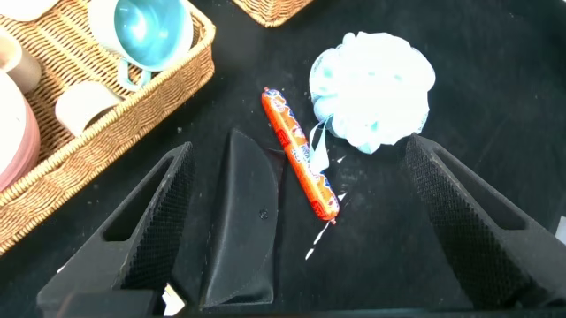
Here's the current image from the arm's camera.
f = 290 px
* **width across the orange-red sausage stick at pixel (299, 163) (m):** 0.025
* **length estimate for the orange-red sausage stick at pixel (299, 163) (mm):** 171
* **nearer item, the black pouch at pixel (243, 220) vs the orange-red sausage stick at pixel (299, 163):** black pouch
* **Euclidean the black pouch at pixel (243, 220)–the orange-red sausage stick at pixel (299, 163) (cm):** 8.8
